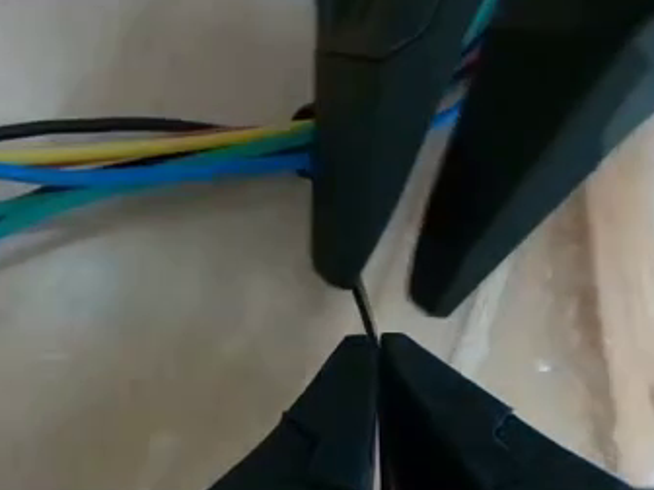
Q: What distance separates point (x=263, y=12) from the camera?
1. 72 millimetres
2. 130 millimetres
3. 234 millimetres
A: 2
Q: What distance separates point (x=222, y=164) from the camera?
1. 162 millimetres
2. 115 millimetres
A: 2
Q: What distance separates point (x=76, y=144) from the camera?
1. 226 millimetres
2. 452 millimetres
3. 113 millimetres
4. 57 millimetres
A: 3
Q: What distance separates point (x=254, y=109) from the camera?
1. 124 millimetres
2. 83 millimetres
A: 1
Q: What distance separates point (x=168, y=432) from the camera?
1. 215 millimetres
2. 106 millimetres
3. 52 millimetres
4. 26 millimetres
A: 2
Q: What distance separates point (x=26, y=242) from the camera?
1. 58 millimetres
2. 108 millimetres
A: 2
